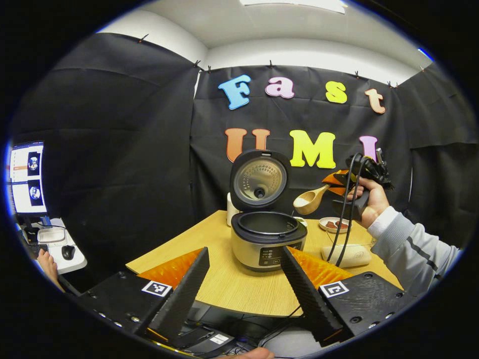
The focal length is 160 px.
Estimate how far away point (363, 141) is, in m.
0.939
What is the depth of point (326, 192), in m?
1.032
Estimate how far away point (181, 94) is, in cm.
92.1
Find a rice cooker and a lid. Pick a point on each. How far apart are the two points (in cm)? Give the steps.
Rice cooker: pixel (260, 193), depth ≈ 55.9 cm
Lid: pixel (260, 166), depth ≈ 51.2 cm
Gap in the image plane ≈ 10.5 cm
Depth gap = 55.9 − 51.2 = 4.7 cm
Total distance = √(gap in the image plane² + depth gap²) = √(10.5² + 4.7²) = 11.5 cm
